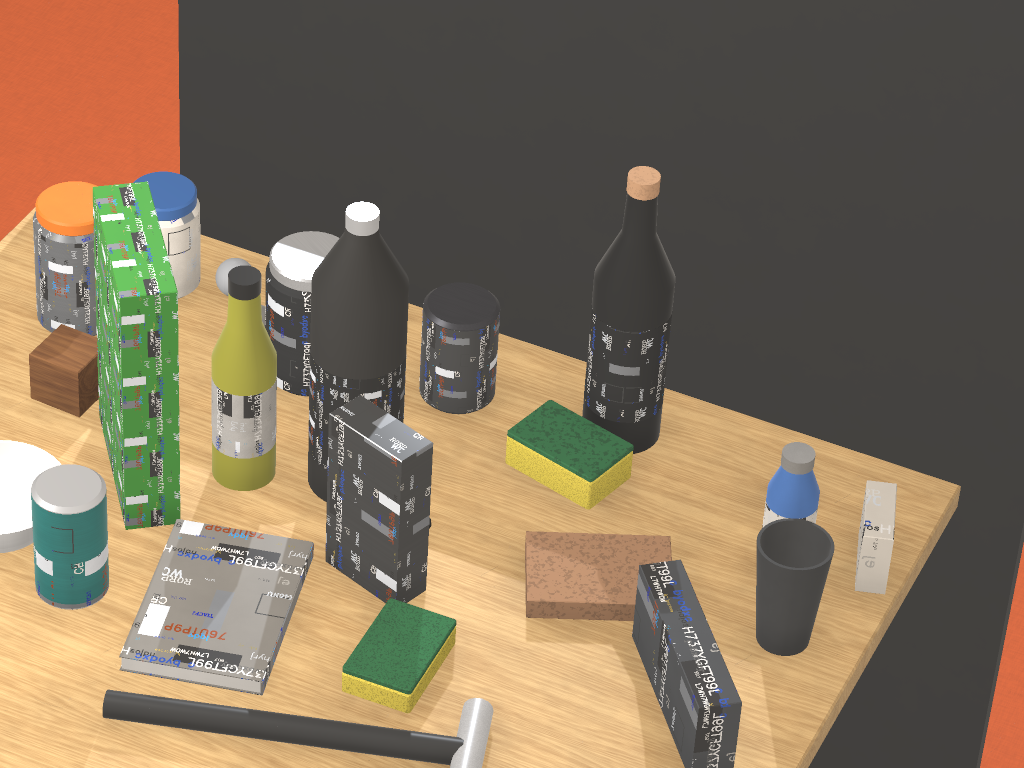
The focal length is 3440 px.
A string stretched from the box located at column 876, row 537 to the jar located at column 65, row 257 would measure 0.83 m.
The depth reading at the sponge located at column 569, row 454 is 3.22 m.
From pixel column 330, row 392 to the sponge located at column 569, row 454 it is 0.25 m.
